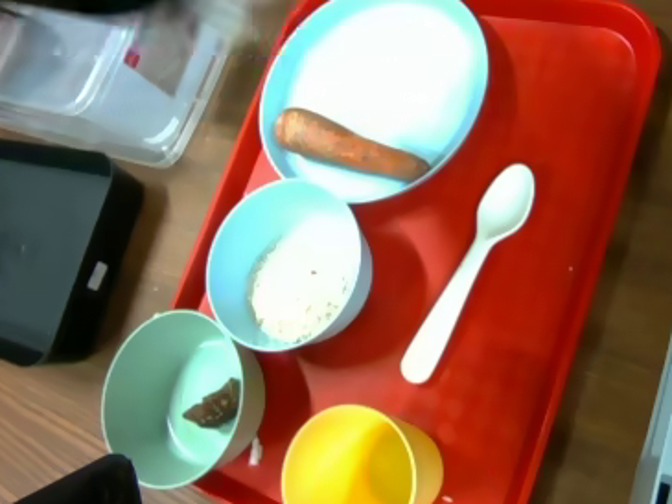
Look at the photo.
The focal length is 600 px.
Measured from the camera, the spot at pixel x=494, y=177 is 40cm away.
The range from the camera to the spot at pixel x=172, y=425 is 46cm.
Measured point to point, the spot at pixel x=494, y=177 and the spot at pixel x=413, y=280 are 9cm apart.
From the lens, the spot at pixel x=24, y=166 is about 64cm away.
